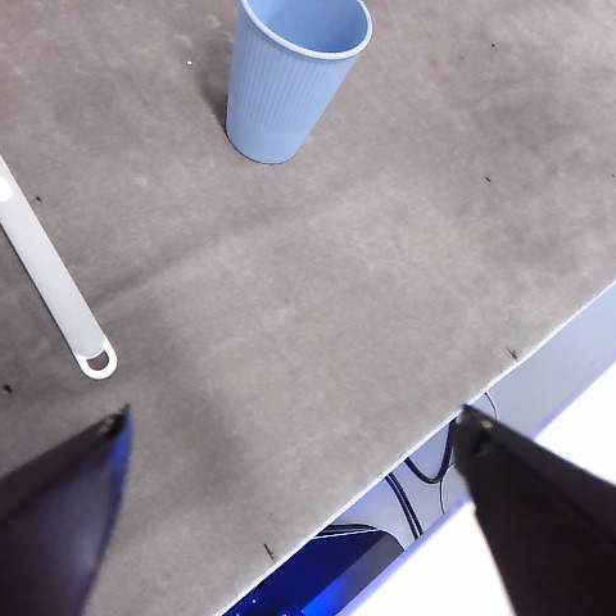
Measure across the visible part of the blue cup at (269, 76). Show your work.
Real span ≈ 6.8 cm
Edges: (231, 73), (340, 84)
Span in pixels = sqrt((340 - 231)^2 + (84 - 73)^2) = 110 px
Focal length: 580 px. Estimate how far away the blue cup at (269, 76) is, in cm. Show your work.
Distance from the camera = focal length * real span / span in pixels = 580 * 6.8 / 110 = 35.9 cm
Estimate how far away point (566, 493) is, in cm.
9.0
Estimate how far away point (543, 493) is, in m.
0.10
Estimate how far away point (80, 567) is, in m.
0.11
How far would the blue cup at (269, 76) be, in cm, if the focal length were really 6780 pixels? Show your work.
Distance from the camera = focal length * real span / span in pixels = 6780 * 6.8 / 110 = 419.1 cm
